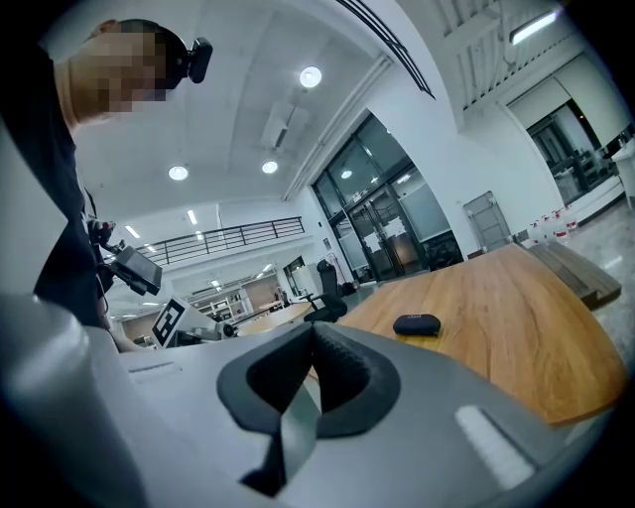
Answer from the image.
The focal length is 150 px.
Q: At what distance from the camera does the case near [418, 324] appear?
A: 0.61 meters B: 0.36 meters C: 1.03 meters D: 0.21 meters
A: B
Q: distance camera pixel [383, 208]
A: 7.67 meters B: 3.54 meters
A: B
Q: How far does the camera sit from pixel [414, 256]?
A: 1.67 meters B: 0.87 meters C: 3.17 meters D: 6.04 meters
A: C
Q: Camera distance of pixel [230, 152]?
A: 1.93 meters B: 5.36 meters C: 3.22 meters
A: C
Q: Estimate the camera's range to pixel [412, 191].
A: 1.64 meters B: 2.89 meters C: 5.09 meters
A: B
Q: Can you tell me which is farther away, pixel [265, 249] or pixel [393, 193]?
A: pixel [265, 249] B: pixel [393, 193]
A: A
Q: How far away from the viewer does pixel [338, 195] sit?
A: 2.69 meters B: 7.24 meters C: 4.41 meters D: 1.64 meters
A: C
